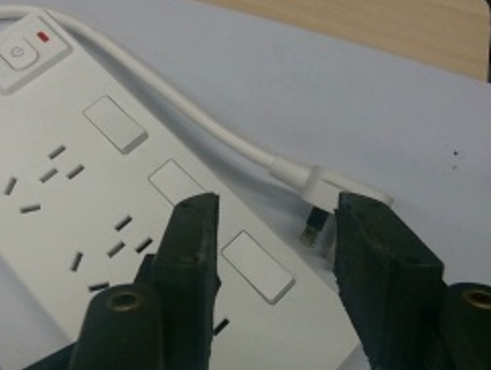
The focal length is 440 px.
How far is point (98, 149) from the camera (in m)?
0.190
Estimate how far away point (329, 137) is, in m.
0.227
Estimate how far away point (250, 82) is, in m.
0.235
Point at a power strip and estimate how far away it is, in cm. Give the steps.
Pixel: (67, 171)
Edges: (45, 308), (198, 158)
Apparent size = sqrt((198 - 45)^2 + (308 - 158)^2) = 214 px
Real size: about 8.4 cm
Distance from the camera = focal length * real size / apparent size = 440 * 8.4 / 214 = 17.3 cm
